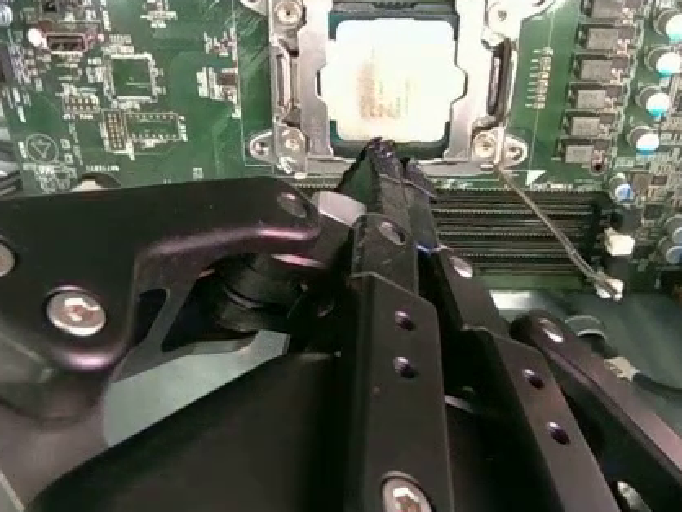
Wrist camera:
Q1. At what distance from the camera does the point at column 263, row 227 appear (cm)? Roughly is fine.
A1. 10cm.

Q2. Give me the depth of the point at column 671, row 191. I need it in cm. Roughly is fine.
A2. 25cm.

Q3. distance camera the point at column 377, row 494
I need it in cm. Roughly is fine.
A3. 6cm.

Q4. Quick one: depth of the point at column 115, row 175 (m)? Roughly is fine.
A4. 0.25m.

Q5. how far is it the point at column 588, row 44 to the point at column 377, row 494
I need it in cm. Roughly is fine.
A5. 19cm.

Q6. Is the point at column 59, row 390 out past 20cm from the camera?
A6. No.

